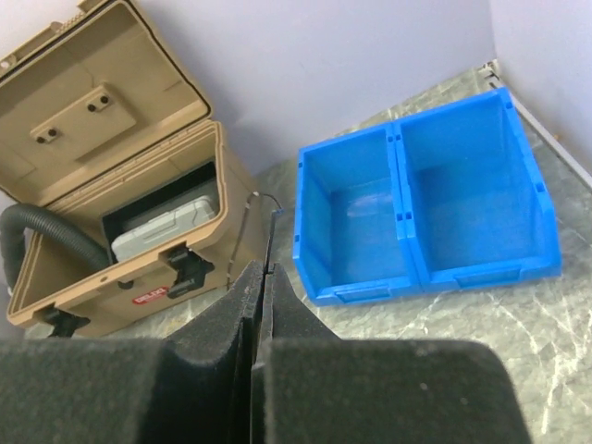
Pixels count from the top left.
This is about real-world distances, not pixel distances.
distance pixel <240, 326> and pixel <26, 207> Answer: Looks like 32.2 inches.
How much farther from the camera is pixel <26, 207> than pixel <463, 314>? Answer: Something like 8.4 inches.
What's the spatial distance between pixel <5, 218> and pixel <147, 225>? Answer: 12.7 inches or so.
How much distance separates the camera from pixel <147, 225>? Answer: Approximately 26.2 inches.
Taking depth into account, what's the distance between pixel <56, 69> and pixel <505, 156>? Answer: I'd say 27.7 inches.
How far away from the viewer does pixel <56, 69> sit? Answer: Depth: 24.3 inches.
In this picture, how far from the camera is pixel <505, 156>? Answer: Somewhere near 23.6 inches.
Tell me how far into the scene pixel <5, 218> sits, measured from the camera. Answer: 29.4 inches.
